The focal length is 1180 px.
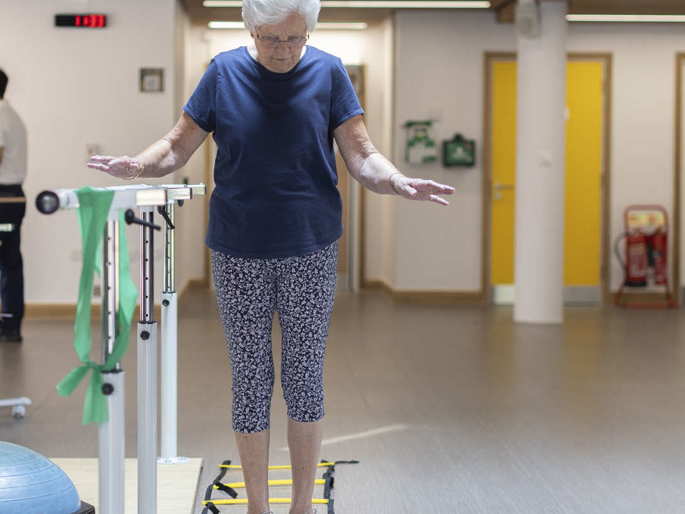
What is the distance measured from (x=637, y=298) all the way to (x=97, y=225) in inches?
388

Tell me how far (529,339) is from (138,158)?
6028 mm

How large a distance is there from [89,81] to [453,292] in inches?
153

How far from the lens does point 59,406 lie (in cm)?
532

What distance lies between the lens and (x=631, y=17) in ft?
35.8

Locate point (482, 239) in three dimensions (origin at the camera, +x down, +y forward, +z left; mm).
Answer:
(-164, 11077, -1294)

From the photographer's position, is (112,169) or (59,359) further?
(59,359)

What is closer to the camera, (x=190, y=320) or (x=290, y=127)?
(x=290, y=127)

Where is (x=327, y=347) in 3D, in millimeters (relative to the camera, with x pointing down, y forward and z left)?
(612, 7985, 100)

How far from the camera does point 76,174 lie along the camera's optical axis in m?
9.49

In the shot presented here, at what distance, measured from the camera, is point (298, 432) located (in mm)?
2984

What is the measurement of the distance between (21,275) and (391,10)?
4.72 m

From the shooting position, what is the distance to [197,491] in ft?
12.2

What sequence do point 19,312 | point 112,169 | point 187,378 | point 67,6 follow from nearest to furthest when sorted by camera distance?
1. point 112,169
2. point 187,378
3. point 19,312
4. point 67,6

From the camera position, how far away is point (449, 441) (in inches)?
183

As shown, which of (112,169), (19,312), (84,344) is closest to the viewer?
(84,344)

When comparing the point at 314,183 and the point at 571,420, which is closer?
the point at 314,183

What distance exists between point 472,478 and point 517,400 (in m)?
1.72

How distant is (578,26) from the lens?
11308 mm

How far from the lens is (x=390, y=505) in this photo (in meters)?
3.65

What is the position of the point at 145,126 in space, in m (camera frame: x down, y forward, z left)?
(-1.06, 9.53, 1.60)

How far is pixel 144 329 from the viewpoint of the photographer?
2800 millimetres

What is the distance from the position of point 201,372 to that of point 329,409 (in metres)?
1.26
